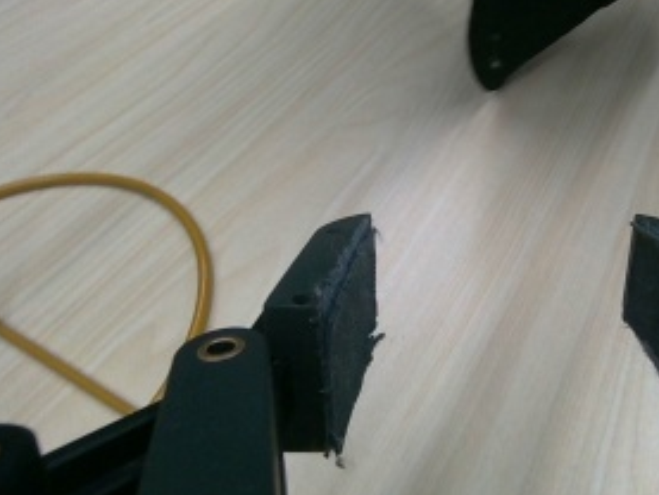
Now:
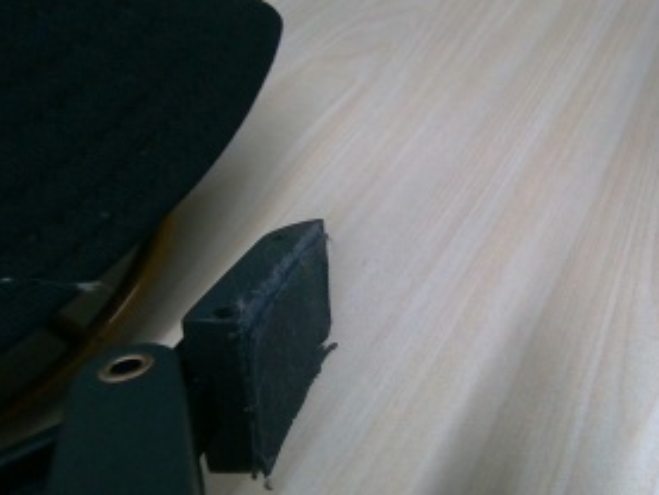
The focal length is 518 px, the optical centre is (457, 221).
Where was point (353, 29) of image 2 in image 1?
[373, 94]
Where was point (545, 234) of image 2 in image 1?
[560, 307]
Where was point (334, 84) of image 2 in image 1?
[357, 153]
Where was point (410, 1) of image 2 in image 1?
[426, 62]
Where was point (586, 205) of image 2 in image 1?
[598, 277]
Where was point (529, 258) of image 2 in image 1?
[545, 332]
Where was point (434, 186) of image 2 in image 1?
[455, 259]
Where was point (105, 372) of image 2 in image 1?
on the gripper
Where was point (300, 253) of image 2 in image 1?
on the gripper
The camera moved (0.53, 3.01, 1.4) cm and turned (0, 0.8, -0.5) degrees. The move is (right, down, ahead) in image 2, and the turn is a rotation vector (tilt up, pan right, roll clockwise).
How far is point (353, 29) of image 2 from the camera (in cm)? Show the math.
Same point in image 1: (373, 94)
Lens distortion: small
Without the rotation = (373, 94) rotated by (0, -0.8, 0.5) degrees = (367, 93)
Disparity in y = 93 - 29 = 64 px
Pixels from centre = 93 - 221 = -128 px
Depth = (focal length × move down - pixels from centre × move ahead) / disparity = (518 × 3.01 - (-128) × 1.4) / 64 = (1559.18 - (-179.2)) / 64 = 1738.38 / 64 = 27.2 cm
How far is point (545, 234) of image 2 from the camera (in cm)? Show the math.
Same point in image 1: (560, 307)
Lens distortion: small
Without the rotation = (560, 307) rotated by (0, -0.8, 0.5) degrees = (552, 308)
Disparity in y = 308 - 234 = 74 px
Pixels from centre = 308 - 221 = 87 px
Depth = (focal length × move down - pixels from centre × move ahead) / disparity = (518 × 3.01 - 87 × 1.4) / 74 = (1559.18 - 121.8) / 74 = 1437.38 / 74 = 19.4 cm
